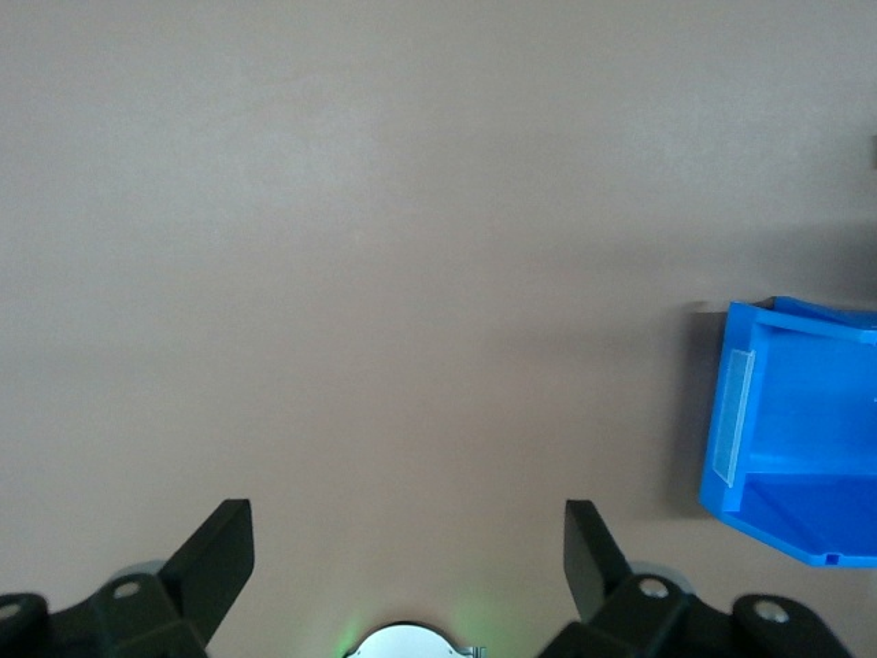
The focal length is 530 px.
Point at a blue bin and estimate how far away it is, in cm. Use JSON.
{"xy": [789, 469], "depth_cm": 64.4}
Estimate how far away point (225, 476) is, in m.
0.660
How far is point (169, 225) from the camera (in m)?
0.583
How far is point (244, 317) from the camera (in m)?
0.607
